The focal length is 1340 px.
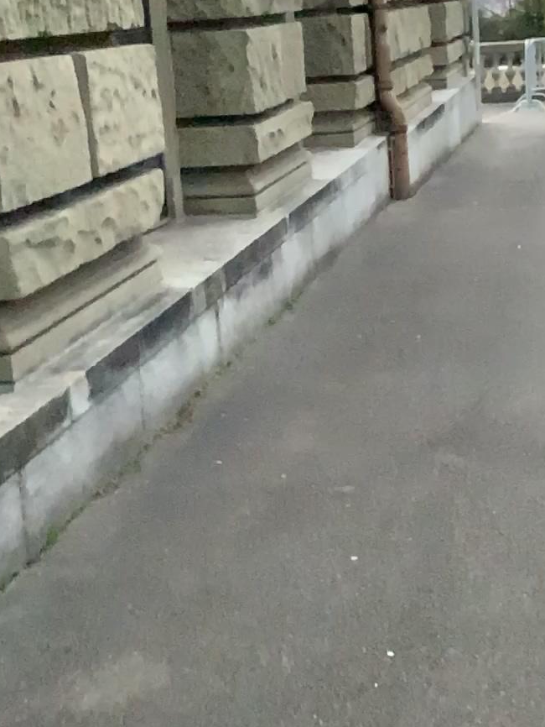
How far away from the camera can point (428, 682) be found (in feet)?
10.3

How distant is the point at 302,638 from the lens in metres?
3.38

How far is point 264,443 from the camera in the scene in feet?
16.1

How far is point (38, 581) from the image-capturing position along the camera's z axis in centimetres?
377

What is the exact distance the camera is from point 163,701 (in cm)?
310

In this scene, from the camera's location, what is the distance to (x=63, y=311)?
4828 millimetres
